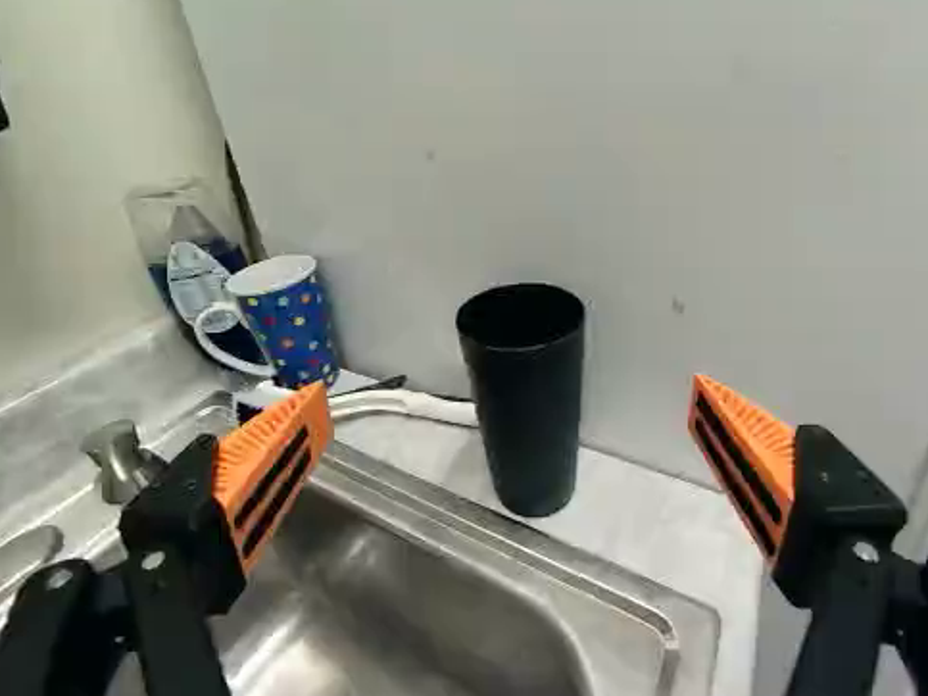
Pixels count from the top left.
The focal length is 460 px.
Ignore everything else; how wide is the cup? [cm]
7.6cm
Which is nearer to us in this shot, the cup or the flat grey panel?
the flat grey panel
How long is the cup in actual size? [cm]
18.7cm
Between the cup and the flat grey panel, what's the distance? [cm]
24.0cm
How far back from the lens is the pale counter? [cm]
34.8cm
